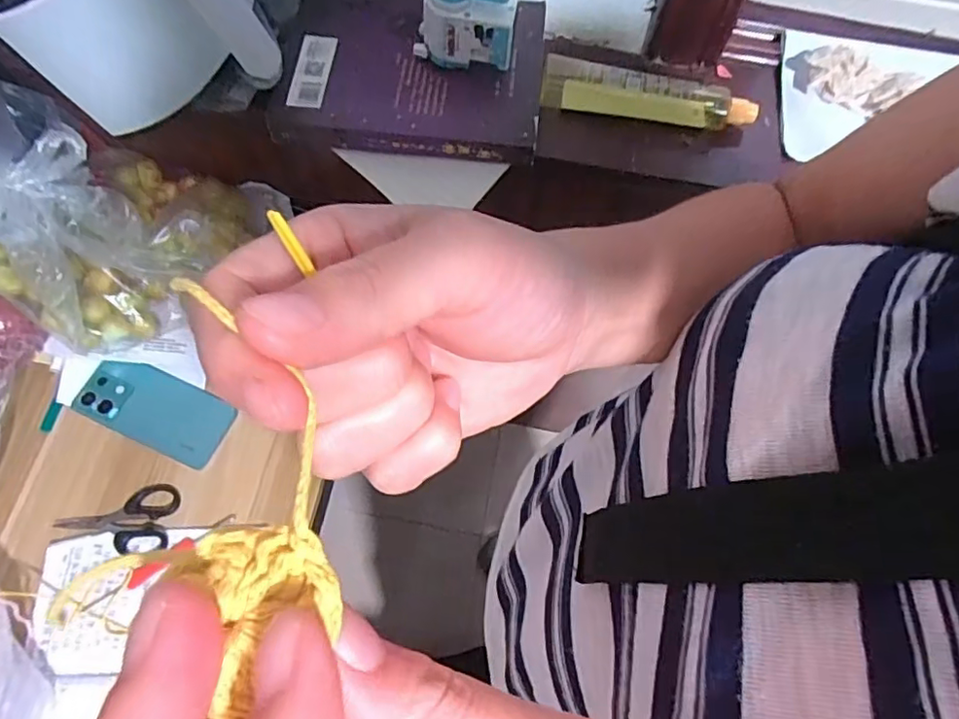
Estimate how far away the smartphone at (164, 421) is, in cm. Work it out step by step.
Edges: (89, 377), (221, 441)
True size across the line of sight ≈ 15.7 cm
Apparent size = √((221 − 89)² + (441 − 377)²) = 147 px
Focal length ≈ 600 px
Depth = focal length × true size / apparent size = 600 × 15.7 / 147 = 64.1 cm
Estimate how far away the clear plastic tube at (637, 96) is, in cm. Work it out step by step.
Edges: (542, 78), (758, 115)
True size across the line of sight ≈ 20.6 cm
Apparent size = √((758 − 542)² + (115 − 78)²) = 219 px
Depth = focal length × true size / apparent size = 600 × 20.6 / 219 = 56.4 cm
